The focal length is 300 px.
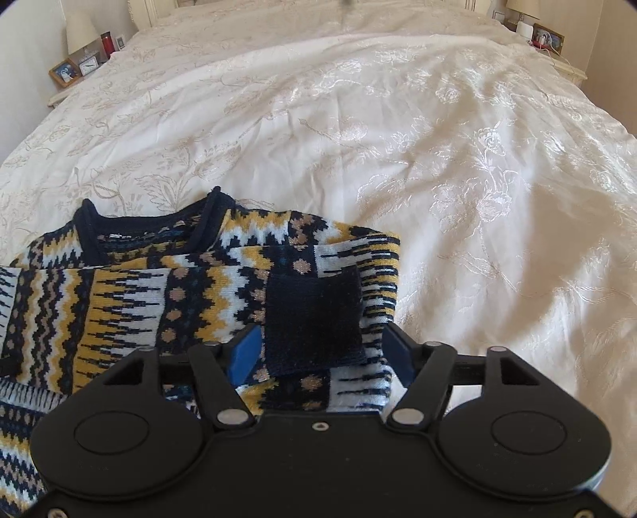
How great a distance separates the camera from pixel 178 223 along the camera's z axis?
0.25 meters

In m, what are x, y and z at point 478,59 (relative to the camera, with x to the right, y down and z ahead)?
(0.382, -0.498, 0.525)

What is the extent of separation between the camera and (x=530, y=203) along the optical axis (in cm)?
25.8

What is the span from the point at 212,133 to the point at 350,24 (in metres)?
0.68

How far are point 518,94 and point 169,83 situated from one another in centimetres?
67.3

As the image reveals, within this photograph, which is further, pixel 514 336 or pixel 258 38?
pixel 258 38

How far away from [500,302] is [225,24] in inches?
43.37

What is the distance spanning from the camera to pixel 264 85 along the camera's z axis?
1.329 ft

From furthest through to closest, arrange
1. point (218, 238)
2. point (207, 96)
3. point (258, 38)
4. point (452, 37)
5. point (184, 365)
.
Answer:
point (258, 38)
point (452, 37)
point (207, 96)
point (218, 238)
point (184, 365)

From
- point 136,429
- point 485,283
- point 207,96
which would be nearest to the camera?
point 136,429

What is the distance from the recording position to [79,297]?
0.20 meters

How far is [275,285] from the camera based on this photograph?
210 millimetres

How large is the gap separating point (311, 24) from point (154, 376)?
3.165 feet

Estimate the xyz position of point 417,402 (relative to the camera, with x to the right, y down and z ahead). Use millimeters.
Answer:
(22, 33, 62)

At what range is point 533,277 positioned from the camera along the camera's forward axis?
204mm

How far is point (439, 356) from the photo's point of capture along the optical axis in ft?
0.28

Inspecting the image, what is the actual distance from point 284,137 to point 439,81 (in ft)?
1.11

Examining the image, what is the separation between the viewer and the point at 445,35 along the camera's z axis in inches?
22.60

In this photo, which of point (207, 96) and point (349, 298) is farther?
point (207, 96)

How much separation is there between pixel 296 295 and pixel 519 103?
0.52 m

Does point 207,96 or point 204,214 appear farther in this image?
point 207,96

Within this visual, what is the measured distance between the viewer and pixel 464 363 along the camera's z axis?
0.08 metres

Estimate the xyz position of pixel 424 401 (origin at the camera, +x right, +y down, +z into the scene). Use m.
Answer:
(0.024, 0.033, 0.062)
